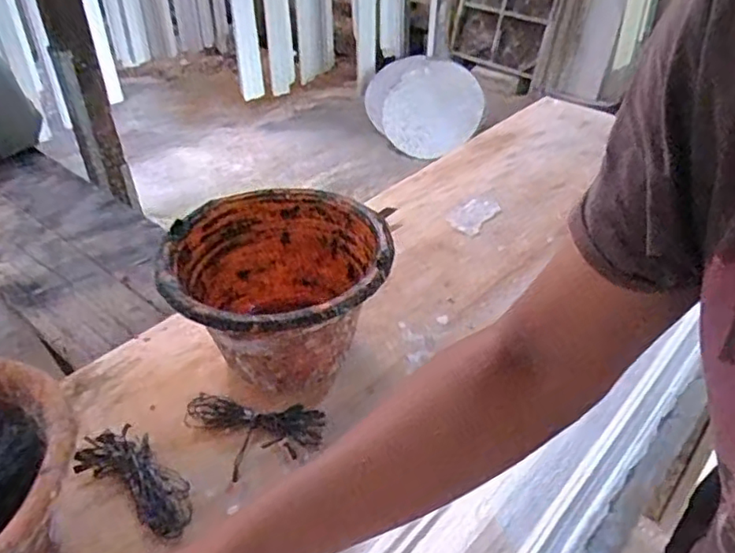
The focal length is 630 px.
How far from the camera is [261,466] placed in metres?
0.670

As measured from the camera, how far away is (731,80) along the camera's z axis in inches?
9.31

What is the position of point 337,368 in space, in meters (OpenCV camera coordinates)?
(-0.036, 0.114, 0.783)

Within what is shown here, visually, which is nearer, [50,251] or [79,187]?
[50,251]

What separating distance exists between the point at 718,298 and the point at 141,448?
59.0 centimetres

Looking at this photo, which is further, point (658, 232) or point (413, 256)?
point (413, 256)

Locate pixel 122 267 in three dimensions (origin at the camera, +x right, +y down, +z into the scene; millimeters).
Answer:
(-539, -21, 1416)

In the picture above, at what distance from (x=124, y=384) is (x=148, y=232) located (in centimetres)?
80.0

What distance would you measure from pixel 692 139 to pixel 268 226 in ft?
2.056

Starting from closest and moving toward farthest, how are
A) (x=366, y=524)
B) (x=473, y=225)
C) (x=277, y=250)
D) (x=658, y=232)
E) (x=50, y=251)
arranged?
(x=658, y=232) → (x=366, y=524) → (x=277, y=250) → (x=473, y=225) → (x=50, y=251)

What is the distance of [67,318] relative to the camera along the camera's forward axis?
127.9cm

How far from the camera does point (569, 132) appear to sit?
1.304m

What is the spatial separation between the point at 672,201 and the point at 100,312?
1.214 metres

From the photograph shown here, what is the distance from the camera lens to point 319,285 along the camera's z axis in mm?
861

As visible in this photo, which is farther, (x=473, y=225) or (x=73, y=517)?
(x=473, y=225)

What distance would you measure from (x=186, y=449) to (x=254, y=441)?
7.3 cm

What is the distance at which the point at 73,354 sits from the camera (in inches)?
47.68

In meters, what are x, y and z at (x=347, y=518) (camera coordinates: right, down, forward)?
(-0.013, 0.157, 0.412)

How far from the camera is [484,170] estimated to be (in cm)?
118.0

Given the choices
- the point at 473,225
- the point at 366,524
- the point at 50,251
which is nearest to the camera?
the point at 366,524

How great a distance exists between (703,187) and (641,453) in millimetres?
432

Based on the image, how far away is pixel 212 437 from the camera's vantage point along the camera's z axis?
2.313 feet

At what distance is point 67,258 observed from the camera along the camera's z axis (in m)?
1.419
